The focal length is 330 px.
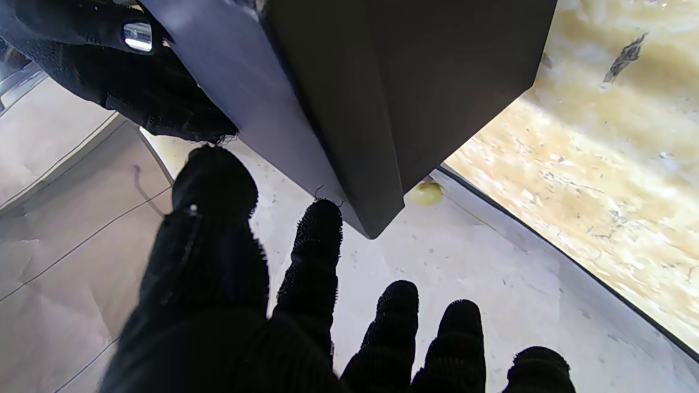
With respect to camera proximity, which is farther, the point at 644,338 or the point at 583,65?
the point at 644,338

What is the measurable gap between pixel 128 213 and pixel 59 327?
0.196m

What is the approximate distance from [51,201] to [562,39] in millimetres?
847

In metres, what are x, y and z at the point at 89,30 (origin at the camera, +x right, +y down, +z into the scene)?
(-0.126, -0.081, 0.163)

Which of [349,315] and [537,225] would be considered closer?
[537,225]

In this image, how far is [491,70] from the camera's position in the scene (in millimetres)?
179

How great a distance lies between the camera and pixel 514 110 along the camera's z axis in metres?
0.267

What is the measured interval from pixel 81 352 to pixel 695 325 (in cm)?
67.8

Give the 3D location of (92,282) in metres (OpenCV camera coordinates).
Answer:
(-0.394, 0.133, 0.503)

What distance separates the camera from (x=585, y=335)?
0.350 meters

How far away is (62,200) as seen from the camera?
0.643 meters

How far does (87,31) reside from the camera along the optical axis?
164 millimetres

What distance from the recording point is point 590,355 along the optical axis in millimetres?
340

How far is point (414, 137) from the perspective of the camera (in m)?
0.168

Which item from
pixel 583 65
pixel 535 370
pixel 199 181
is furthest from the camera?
pixel 583 65

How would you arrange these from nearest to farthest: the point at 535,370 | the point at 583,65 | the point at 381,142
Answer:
the point at 535,370, the point at 381,142, the point at 583,65

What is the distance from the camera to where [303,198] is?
0.518 meters

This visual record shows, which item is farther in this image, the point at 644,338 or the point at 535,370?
the point at 644,338

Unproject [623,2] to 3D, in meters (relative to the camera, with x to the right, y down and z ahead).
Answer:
(0.130, -0.092, 0.156)

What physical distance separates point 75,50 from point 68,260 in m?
0.488

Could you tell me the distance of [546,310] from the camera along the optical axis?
36.7 centimetres

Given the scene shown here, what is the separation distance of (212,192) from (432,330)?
35.3 centimetres

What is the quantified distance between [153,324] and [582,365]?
424 millimetres
